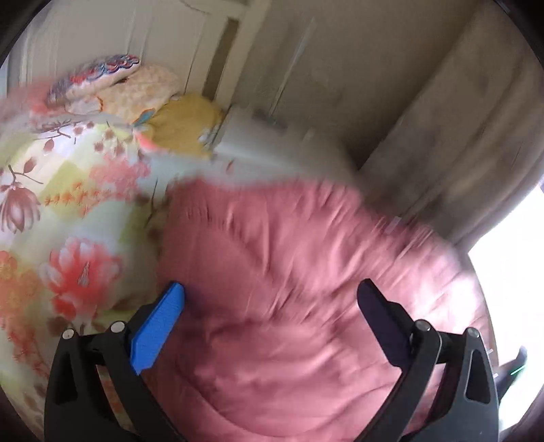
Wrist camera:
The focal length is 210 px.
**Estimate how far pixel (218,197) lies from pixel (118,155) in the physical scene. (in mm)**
159 mm

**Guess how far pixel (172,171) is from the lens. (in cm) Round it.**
23 cm

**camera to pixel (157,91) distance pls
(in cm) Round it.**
52 cm

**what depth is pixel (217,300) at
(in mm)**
113 mm

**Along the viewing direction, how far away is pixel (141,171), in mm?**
208 mm

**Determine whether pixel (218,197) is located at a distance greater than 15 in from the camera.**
Nope

